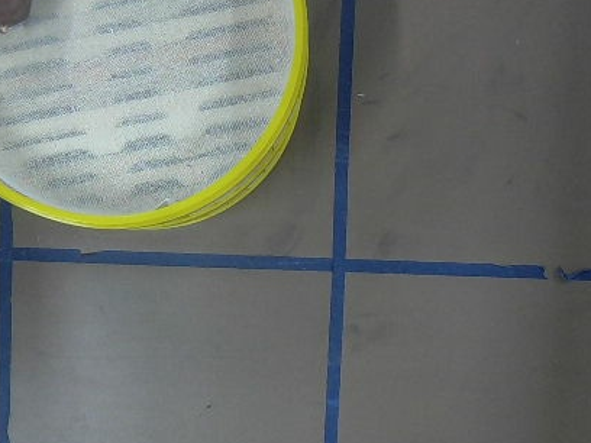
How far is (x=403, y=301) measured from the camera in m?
0.491

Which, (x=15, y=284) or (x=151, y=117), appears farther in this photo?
(x=15, y=284)

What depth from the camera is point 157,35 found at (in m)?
0.409

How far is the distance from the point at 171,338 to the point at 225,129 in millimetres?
174

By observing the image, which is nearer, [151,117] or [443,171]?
[151,117]

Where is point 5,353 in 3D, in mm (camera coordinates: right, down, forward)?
(-214, 98, 499)

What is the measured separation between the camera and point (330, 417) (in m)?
0.493

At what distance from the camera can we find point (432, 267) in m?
0.491

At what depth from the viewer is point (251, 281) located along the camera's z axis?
0.494 metres

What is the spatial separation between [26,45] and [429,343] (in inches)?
13.13

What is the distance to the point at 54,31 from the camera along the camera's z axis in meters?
0.410

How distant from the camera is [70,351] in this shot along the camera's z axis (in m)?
0.498

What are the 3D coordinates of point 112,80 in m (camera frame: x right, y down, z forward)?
(-0.109, -0.084, 0.410)

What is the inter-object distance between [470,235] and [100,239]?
0.890 feet

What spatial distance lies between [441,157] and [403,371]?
6.35 inches

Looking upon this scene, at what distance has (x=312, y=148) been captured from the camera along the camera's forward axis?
1.615 ft

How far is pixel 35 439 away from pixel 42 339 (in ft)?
0.249

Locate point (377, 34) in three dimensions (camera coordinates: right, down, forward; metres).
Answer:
(0.059, -0.135, 0.491)

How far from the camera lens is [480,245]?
0.489 meters

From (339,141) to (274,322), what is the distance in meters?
0.141

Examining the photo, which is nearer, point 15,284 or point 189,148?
point 189,148
